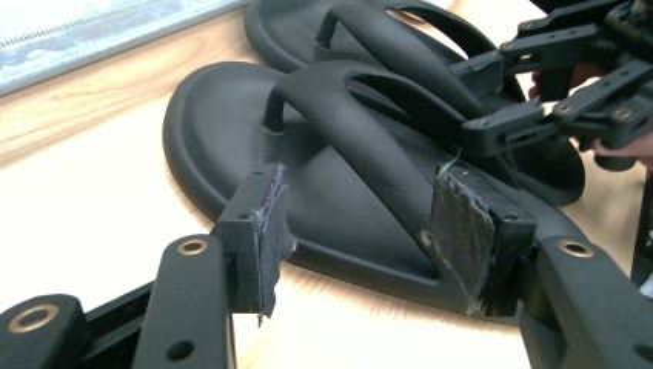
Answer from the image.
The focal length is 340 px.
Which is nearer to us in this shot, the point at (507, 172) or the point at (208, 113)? the point at (208, 113)
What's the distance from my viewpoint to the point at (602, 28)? 7.7 in
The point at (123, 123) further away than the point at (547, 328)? yes
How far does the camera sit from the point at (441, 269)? 6.7 in
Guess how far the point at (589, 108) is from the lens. 6.4 in
